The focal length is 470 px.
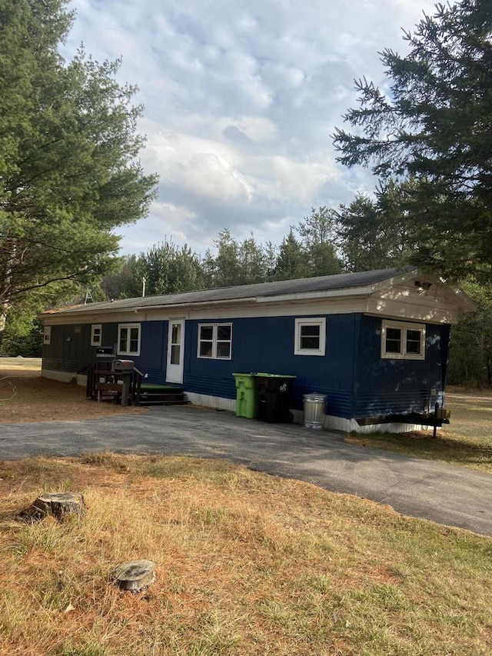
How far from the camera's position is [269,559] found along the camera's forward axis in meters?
3.57

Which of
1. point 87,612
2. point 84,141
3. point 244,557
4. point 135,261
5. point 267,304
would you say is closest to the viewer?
point 87,612

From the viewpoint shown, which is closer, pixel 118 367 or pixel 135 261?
pixel 118 367

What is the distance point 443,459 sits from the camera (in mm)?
8531

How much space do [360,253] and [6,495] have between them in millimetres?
28908

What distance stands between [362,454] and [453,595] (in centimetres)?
497

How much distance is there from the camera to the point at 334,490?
5785 millimetres

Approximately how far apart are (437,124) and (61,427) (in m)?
9.29

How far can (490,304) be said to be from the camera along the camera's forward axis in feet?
80.9

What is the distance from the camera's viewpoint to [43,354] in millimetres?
24125

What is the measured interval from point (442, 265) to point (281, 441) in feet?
15.2

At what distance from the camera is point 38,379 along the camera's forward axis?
853 inches

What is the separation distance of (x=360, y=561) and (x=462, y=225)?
7.20m

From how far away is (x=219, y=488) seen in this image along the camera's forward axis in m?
5.36

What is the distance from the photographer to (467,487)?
21.1ft

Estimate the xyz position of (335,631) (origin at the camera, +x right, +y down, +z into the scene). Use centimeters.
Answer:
(51, 173, 268)

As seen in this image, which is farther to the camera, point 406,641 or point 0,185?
point 0,185

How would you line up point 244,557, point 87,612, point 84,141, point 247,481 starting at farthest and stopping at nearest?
1. point 84,141
2. point 247,481
3. point 244,557
4. point 87,612

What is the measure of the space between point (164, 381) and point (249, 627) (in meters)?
13.3

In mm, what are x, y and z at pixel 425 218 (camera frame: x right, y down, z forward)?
(3596, -2202, 9445)

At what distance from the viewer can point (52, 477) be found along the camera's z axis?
17.3 feet

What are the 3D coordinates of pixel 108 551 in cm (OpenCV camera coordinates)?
(-94, 152, 321)

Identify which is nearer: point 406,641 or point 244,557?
point 406,641
